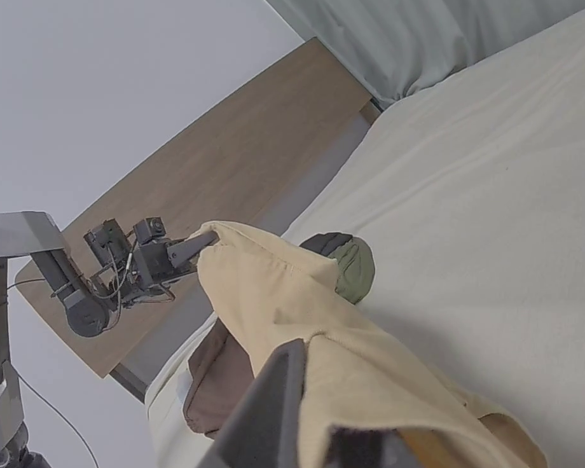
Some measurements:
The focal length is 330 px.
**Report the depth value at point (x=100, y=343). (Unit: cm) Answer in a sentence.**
The scene depth at point (x=100, y=343) is 89.0 cm.

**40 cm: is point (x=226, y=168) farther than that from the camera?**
Yes

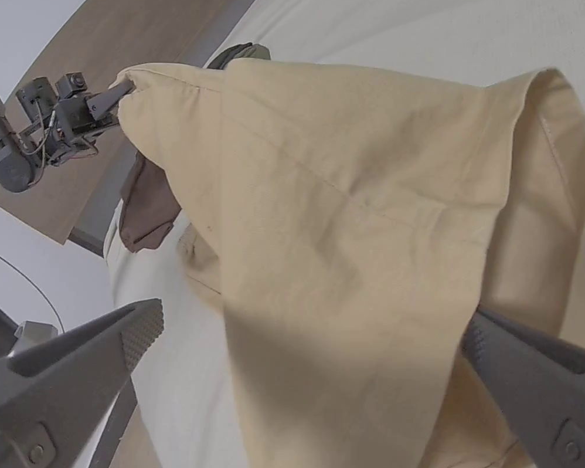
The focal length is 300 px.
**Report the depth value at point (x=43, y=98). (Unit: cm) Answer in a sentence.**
The scene depth at point (x=43, y=98) is 33.3 cm.

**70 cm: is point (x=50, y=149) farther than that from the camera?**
No

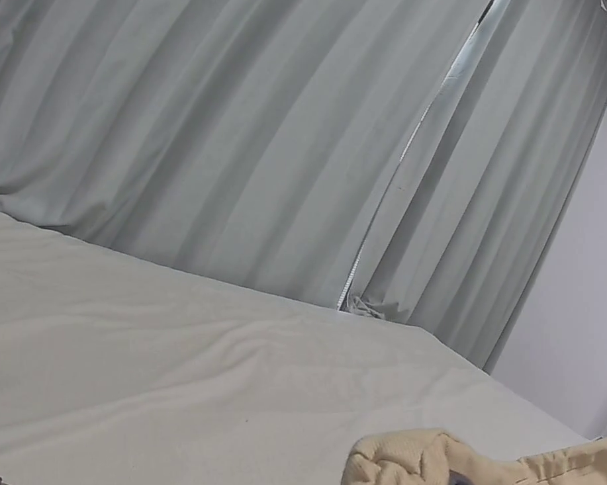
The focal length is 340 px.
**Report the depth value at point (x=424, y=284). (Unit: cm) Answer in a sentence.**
The scene depth at point (x=424, y=284) is 158.9 cm.

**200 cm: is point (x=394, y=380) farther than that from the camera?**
No

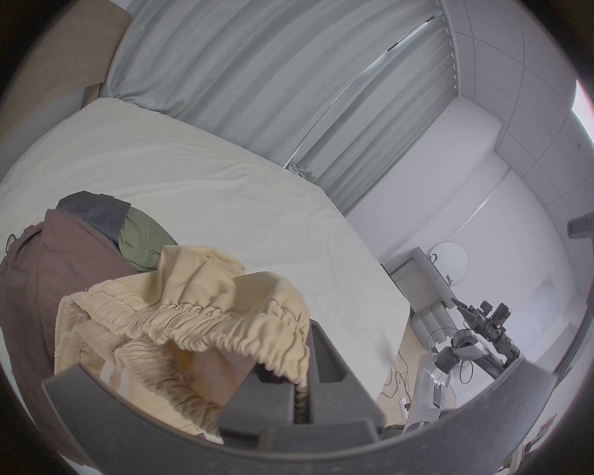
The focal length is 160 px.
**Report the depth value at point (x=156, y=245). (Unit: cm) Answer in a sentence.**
The scene depth at point (x=156, y=245) is 21.5 cm.

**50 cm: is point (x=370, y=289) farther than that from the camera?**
Yes

